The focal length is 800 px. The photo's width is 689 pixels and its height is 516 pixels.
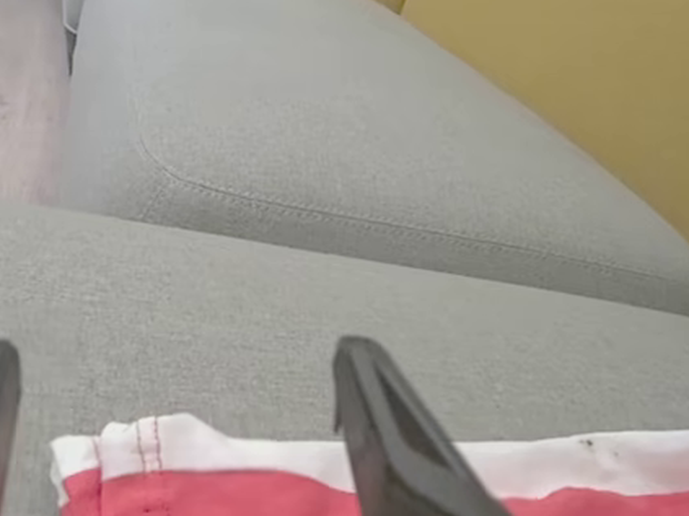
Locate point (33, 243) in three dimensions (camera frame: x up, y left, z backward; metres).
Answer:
(0.007, 0.140, -0.343)

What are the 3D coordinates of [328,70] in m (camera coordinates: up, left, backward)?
(0.190, 0.019, -0.832)

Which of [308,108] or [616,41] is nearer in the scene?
[308,108]

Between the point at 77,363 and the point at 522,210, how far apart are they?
50.1 cm

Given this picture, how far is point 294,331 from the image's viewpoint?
1.112ft

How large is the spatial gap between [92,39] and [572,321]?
832 millimetres

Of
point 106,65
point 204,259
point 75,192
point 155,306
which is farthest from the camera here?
point 106,65

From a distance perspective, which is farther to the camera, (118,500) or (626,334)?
(626,334)

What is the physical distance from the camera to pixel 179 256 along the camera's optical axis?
1.243ft

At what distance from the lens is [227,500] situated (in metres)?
0.213

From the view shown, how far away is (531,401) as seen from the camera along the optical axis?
1.147 ft

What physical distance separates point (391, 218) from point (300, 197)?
74 millimetres

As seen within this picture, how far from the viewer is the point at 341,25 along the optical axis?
109.4 cm

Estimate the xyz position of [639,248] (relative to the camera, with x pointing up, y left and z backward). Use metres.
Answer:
(0.007, -0.245, -0.741)

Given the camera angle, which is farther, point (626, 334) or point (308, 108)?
point (308, 108)

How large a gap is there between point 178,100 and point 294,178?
0.477ft

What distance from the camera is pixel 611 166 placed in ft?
3.341

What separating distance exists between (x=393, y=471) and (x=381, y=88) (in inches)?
30.44

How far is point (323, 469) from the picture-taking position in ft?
0.788

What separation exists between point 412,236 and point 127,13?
538 mm

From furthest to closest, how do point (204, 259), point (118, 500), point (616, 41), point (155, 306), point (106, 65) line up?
point (616, 41)
point (106, 65)
point (204, 259)
point (155, 306)
point (118, 500)

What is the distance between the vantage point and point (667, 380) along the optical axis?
0.426 m

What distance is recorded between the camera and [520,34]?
126.7cm
